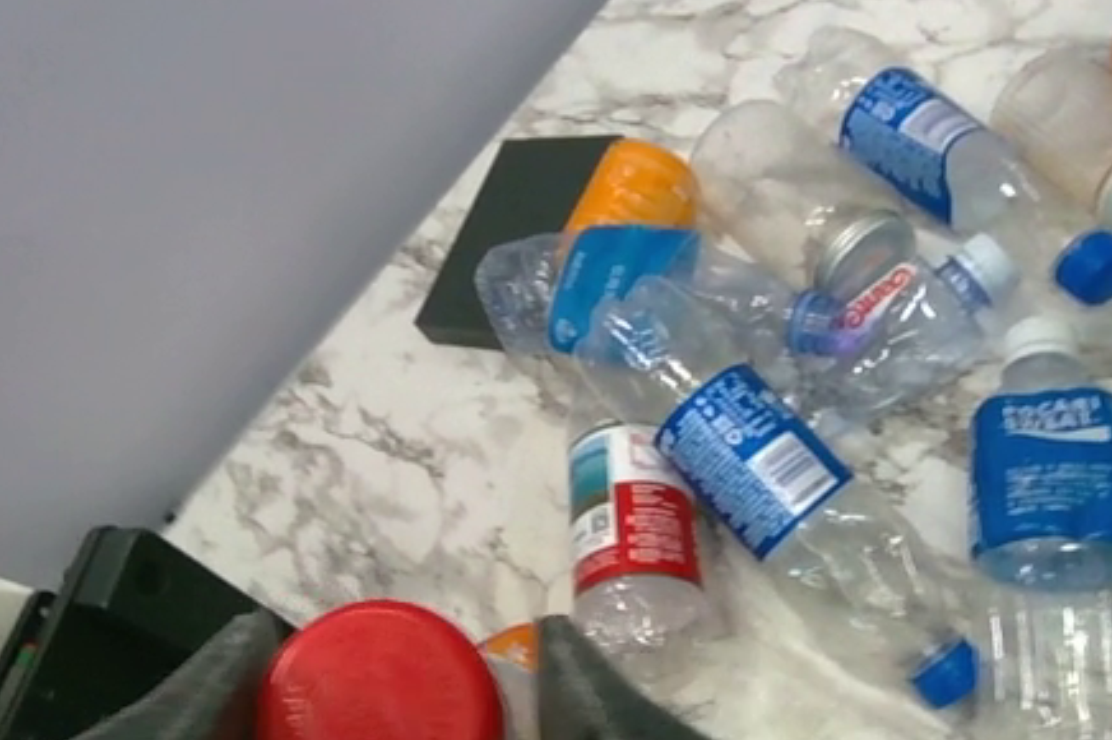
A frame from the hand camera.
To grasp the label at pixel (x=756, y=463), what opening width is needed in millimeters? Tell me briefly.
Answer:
Somewhere near 74 mm.
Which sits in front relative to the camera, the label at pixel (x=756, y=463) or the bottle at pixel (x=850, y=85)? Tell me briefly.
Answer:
The label is closer to the camera.
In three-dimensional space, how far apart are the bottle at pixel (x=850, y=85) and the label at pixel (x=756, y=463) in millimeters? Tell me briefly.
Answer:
That's roughly 247 mm.
